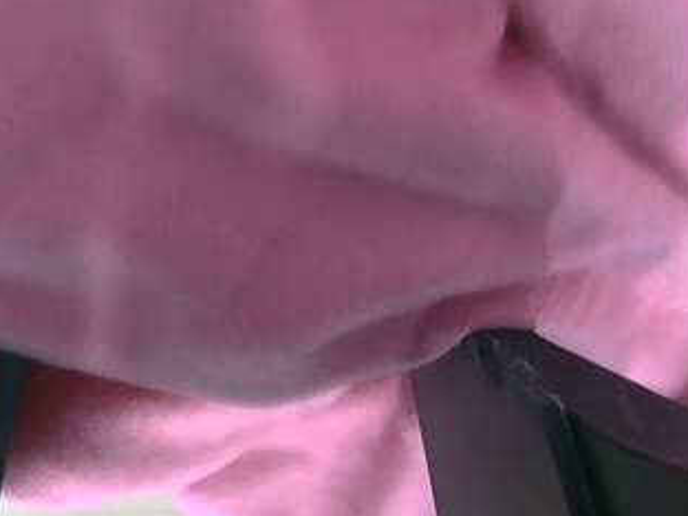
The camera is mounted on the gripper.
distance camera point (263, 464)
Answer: Point (263, 464) sits about 17.1 centimetres away.
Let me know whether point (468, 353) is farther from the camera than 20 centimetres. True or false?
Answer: False
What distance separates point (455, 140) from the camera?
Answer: 11.2 centimetres, roughly.
